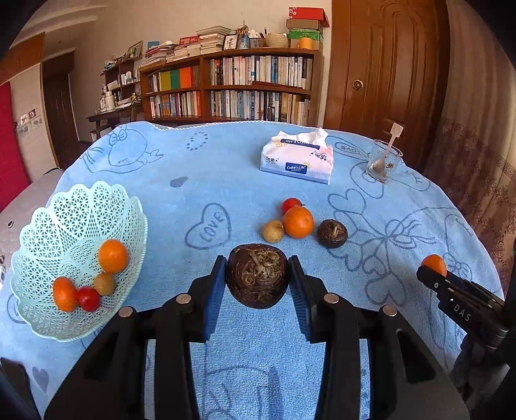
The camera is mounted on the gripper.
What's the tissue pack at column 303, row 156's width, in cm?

12.3

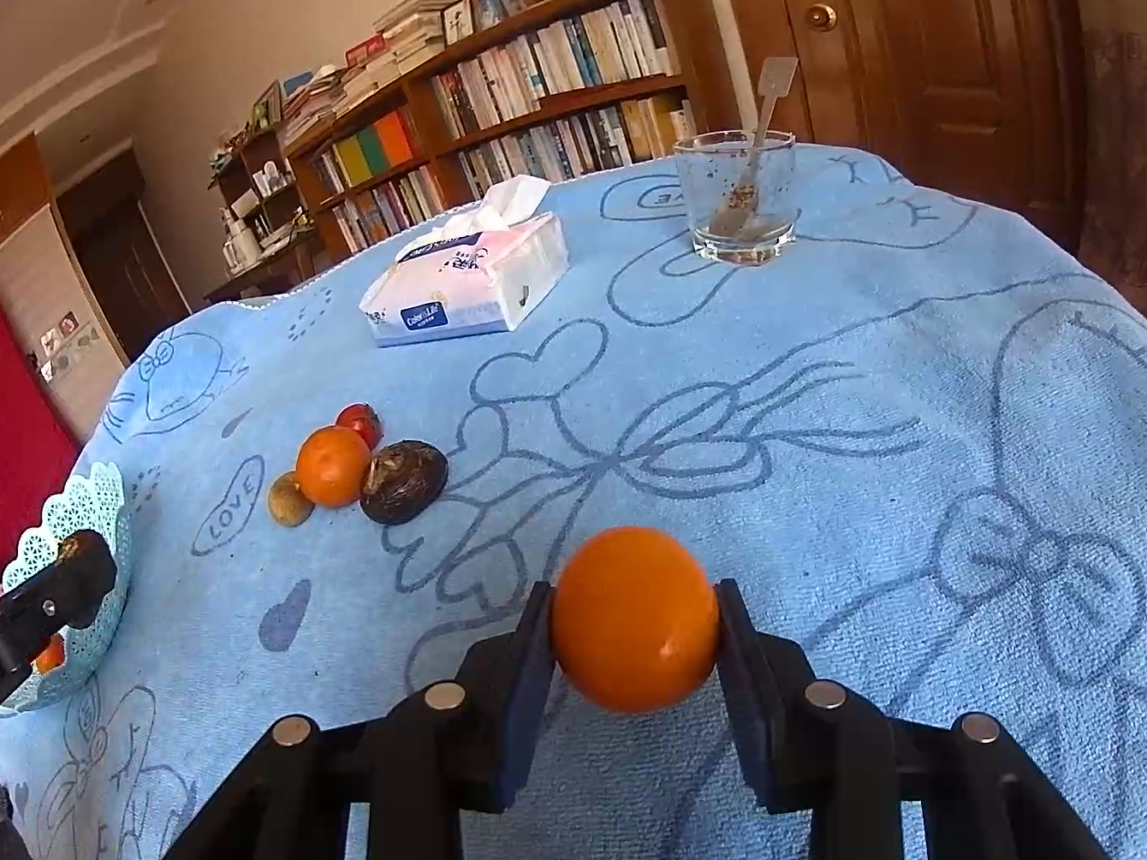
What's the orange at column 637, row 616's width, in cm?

3.5

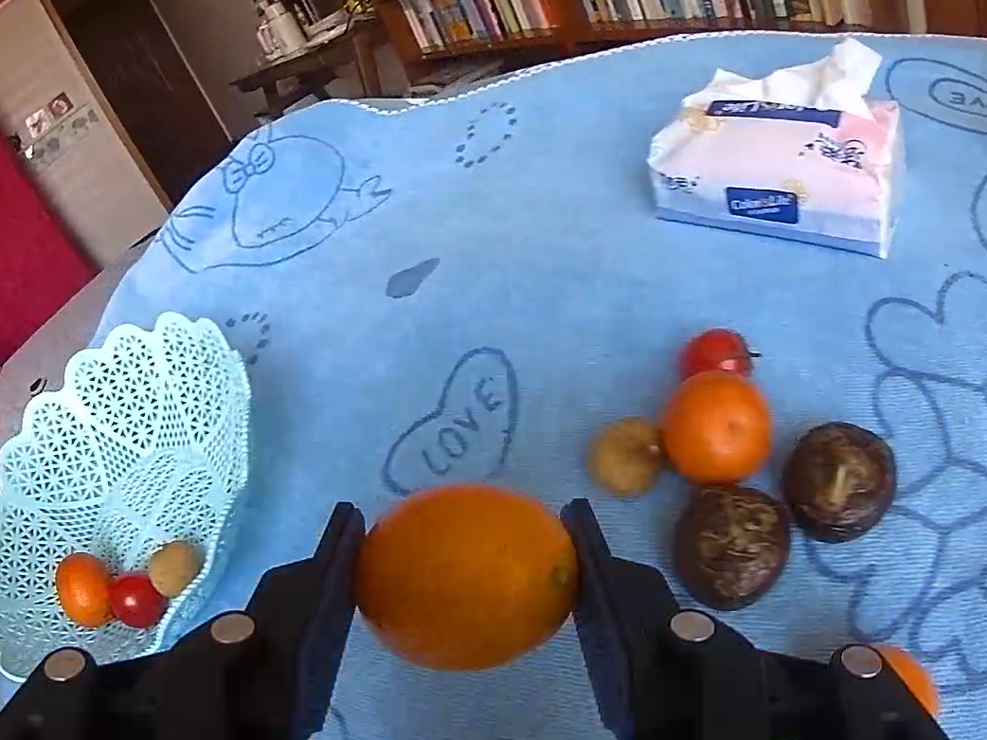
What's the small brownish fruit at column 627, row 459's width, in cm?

2.5

